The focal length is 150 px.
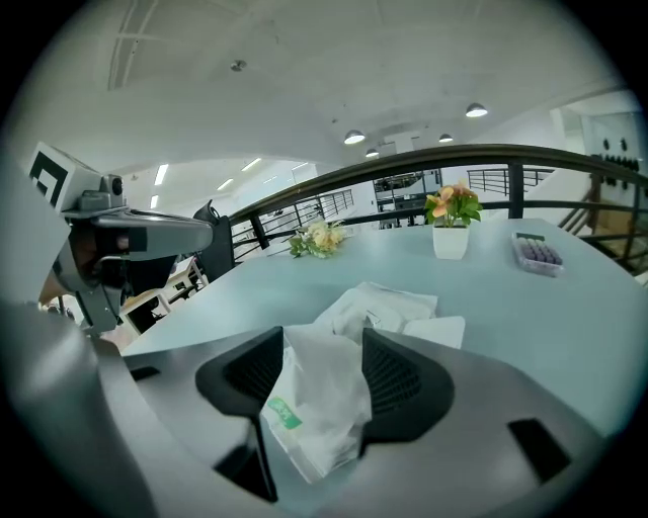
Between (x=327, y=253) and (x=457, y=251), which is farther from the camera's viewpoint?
(x=327, y=253)

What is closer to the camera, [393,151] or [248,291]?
[248,291]

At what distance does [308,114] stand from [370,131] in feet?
7.602

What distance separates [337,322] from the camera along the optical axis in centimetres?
12.8

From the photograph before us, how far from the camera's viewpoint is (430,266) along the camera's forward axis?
253mm

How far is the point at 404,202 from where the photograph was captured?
237.05 inches

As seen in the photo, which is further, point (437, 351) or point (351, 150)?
point (351, 150)

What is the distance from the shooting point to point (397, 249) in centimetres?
35.7

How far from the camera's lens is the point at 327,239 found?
435 mm

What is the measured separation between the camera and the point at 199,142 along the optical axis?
1.590 metres

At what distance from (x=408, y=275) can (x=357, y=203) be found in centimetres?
670.9

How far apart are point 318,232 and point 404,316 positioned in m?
0.350

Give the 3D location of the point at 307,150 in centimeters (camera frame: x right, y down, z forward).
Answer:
(-49.3, -289.7, 367.5)

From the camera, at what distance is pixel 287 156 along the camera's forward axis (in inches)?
125.37

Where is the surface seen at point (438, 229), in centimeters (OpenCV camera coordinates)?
(21.0, -5.0, 24.3)

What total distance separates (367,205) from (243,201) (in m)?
5.189

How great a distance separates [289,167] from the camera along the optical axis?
4.807 m

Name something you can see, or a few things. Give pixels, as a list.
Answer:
- pack (313, 406)
